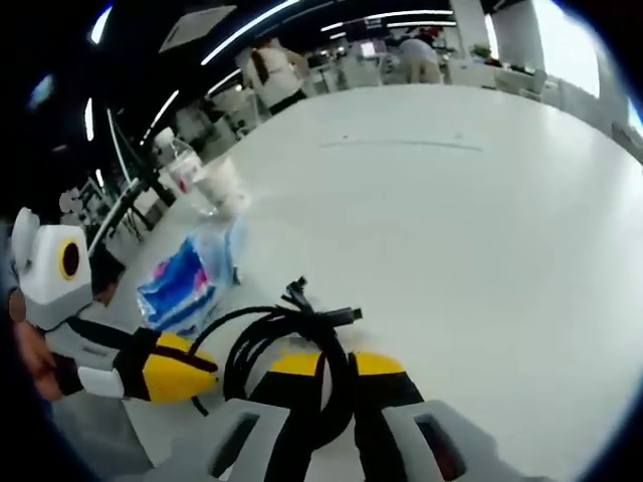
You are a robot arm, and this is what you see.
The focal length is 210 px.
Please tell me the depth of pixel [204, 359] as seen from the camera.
11.2 cm.
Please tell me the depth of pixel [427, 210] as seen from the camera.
18.4 cm.
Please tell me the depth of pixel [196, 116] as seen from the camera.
318.2 cm.
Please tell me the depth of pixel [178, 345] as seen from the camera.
10.8 cm.
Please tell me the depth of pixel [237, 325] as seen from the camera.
17.0 cm.
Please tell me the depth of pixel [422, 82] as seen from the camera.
148.2 cm.
